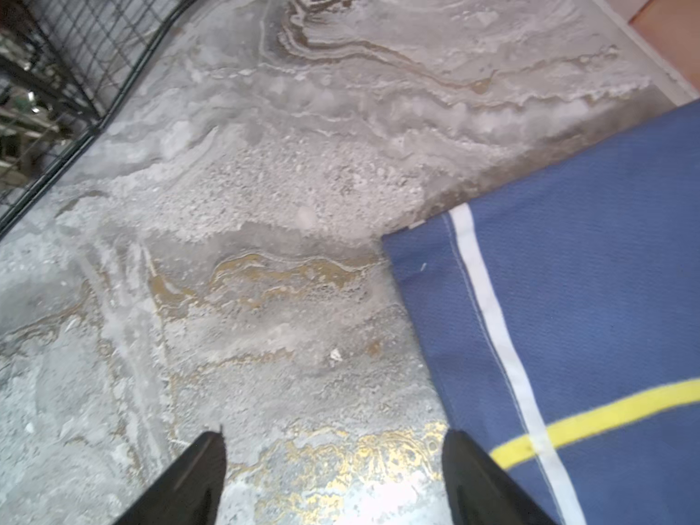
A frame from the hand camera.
hand-frame displacement to the folded blue cloth at (628, 310) - right by 0.13 m; up by 0.01 m; forward by 0.05 m
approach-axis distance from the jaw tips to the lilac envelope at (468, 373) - no lilac envelope in view
